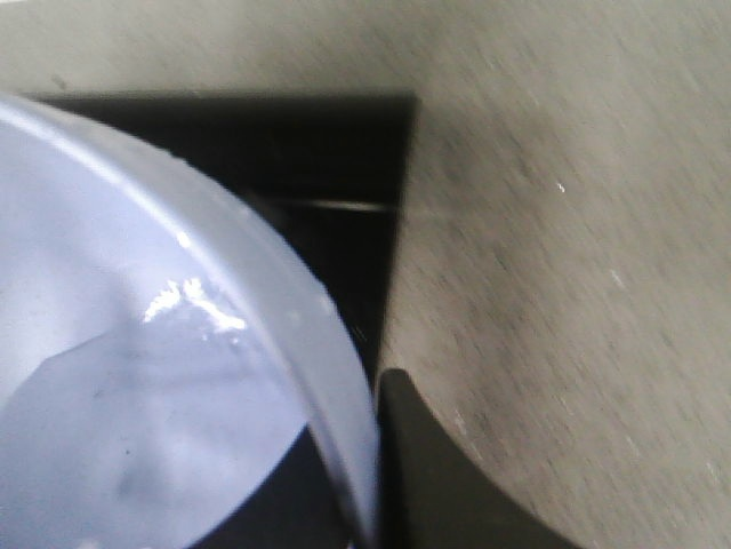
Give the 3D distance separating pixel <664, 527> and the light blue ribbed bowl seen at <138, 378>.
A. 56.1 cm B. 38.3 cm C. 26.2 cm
C

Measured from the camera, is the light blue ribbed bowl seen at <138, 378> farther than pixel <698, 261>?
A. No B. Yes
A

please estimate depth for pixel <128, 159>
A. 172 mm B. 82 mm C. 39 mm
B

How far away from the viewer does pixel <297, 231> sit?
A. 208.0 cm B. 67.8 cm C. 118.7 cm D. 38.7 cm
D

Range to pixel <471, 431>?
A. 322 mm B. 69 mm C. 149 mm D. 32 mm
A

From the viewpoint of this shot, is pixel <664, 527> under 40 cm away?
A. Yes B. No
A

